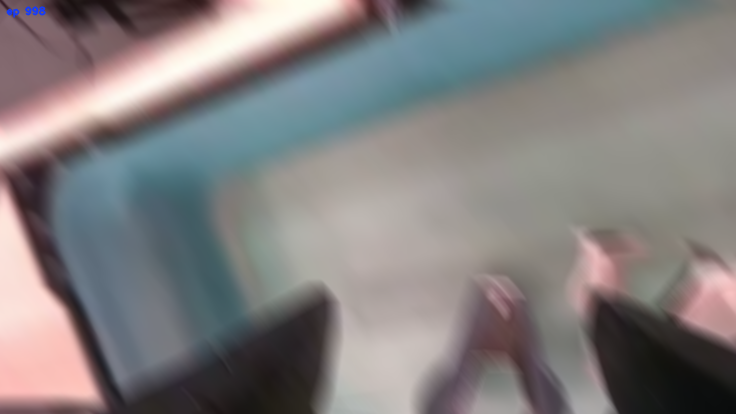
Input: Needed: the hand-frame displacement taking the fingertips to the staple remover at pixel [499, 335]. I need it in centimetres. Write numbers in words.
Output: right: two centimetres, down: three centimetres, forward: five centimetres
